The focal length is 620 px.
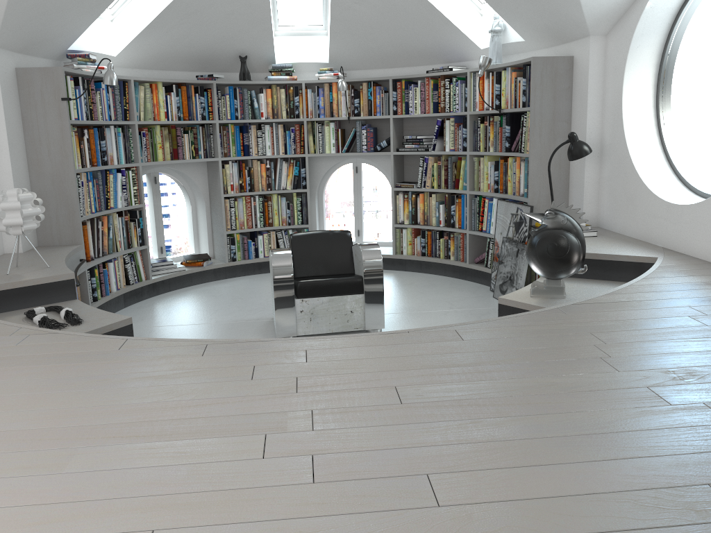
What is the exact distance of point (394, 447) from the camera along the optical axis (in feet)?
5.30

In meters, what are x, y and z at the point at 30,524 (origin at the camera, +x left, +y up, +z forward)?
(0.71, -0.60, 1.34)

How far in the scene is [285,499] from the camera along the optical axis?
140 centimetres

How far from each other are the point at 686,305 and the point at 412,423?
1699mm

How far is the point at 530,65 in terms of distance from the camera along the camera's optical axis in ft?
16.8

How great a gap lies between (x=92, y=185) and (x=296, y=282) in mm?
1990

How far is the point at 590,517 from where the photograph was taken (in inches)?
51.3

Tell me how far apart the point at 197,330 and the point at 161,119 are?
2.24 metres

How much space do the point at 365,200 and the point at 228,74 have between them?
24812 millimetres

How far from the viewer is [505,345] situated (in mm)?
2343

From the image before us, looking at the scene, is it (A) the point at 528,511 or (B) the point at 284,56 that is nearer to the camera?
(A) the point at 528,511

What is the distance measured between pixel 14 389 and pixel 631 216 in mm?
4012

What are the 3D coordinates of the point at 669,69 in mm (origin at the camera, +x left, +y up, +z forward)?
(-9108, 5171, 17841)

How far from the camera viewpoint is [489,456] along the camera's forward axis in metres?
1.56

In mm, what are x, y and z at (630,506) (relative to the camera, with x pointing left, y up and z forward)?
(-595, -561, 1334)

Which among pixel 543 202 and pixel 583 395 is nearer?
pixel 583 395

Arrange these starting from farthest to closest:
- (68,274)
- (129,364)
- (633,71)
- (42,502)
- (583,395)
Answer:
(633,71), (68,274), (129,364), (583,395), (42,502)

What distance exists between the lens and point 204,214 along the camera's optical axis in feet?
22.1

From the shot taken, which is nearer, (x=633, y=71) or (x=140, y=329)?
(x=633, y=71)

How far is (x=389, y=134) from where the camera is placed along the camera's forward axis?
6.79m

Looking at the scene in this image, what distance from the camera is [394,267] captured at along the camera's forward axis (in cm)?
672

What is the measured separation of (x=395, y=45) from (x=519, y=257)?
263 centimetres

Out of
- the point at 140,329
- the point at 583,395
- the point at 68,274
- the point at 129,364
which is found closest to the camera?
the point at 583,395
